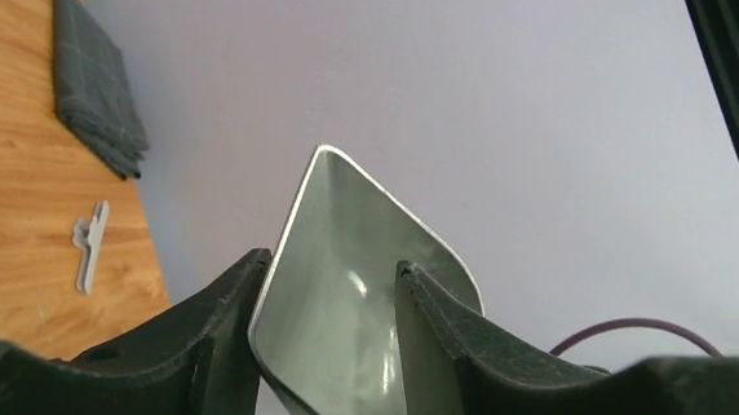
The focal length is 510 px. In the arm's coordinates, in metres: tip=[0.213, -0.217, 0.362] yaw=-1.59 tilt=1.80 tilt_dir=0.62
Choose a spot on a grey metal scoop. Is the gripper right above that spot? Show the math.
Grey metal scoop: pixel (321, 332)
Spot straight below the gripper: (308, 275)
Error right in the image ~ 0.019 m
Error up in the image ~ 0.001 m
Image right, in the arm's axes = (cos(yaw), sin(yaw)) = (cos(-1.59), sin(-1.59)) = (-0.019, -1.000)
Image up, in the arm's axes = (-sin(yaw), cos(yaw)) = (1.000, -0.019)
Move = error right * image right + error up * image up = 0.019 * (-0.019, -1.000) + 0.001 * (1.000, -0.019) = (0.001, -0.019) m
New position = tip + move = (0.213, -0.217) + (0.001, -0.019) = (0.214, -0.236) m
Length of the move = sqrt(0.001**2 + (-0.019)**2) = 0.019 m
Lined up (within 0.02 m)? 0.019 < 0.02, so yes
